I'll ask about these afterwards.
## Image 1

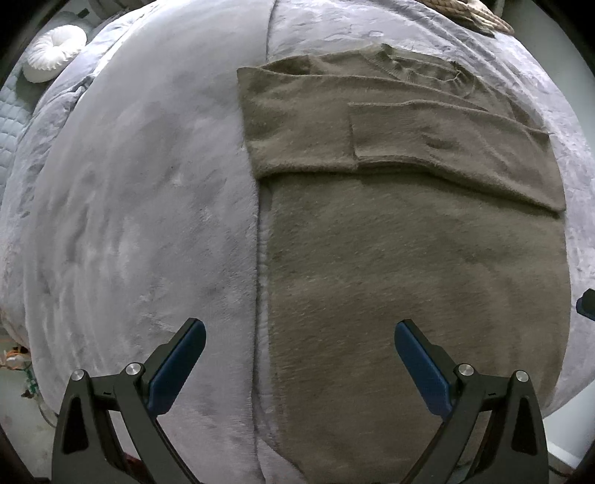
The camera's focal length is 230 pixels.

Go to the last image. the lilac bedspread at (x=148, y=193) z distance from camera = 18.6 centimetres
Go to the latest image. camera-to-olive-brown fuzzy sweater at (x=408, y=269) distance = 16.6 centimetres
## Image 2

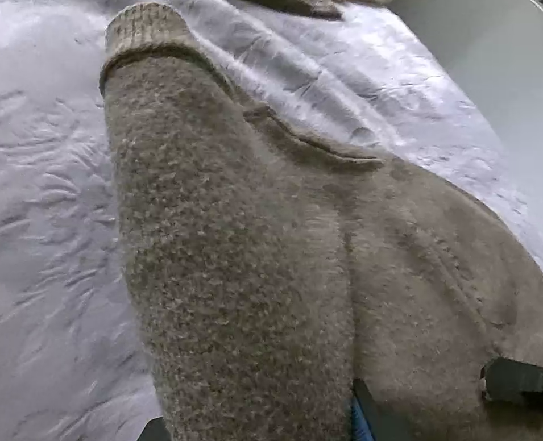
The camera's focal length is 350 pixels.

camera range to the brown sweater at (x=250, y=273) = 9.1 centimetres
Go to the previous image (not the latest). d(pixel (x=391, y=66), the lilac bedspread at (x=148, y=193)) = 33.0 centimetres
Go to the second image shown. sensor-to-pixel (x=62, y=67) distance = 21.4 centimetres
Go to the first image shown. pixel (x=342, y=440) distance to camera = 13.8 centimetres
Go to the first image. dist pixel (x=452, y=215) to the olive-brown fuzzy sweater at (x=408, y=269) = 6.6 centimetres
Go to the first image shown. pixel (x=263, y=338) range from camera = 18.2 centimetres
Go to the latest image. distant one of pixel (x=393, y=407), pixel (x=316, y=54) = pixel (x=316, y=54)
